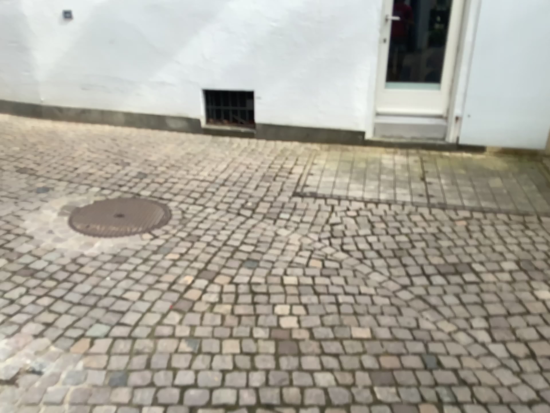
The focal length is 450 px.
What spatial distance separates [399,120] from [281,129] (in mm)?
1246

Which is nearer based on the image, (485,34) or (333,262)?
(333,262)

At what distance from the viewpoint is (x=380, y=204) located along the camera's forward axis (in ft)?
11.9

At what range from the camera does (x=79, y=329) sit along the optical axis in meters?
2.17

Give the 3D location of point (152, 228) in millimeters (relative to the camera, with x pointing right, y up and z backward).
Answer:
(-841, -152, -3244)

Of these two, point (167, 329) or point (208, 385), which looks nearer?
point (208, 385)

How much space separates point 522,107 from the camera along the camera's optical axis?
13.8 feet

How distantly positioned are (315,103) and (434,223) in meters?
2.03

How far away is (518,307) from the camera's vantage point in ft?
8.01

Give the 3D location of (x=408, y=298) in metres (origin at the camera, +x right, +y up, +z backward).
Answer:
(0.76, -0.51, -2.51)

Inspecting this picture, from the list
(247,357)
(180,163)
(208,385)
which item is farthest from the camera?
(180,163)

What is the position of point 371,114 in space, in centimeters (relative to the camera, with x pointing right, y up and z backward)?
(104, 95, -468)

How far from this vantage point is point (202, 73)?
16.2 feet

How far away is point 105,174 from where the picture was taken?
13.6ft

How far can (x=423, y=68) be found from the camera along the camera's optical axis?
4.68 m

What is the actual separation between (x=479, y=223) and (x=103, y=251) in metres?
2.62

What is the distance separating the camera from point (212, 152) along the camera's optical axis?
15.2 feet

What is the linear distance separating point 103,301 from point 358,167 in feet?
8.79

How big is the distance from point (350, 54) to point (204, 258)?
9.00 ft

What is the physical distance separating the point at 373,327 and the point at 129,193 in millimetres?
2401

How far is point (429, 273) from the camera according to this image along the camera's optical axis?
275 cm

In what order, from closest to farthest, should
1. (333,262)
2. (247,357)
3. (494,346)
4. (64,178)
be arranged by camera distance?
(247,357)
(494,346)
(333,262)
(64,178)

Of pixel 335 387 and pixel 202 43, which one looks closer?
pixel 335 387
